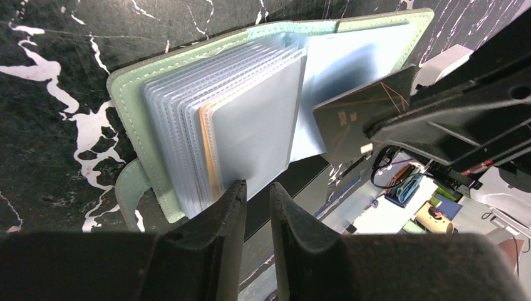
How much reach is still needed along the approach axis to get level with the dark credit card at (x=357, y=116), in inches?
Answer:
It's 1.5 inches.
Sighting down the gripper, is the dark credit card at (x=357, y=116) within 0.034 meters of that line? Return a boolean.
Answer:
false
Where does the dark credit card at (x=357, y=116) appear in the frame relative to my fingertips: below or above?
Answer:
In the frame, the dark credit card at (x=357, y=116) is above the fingertips.
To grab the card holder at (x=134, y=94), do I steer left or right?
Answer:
Looks like left.
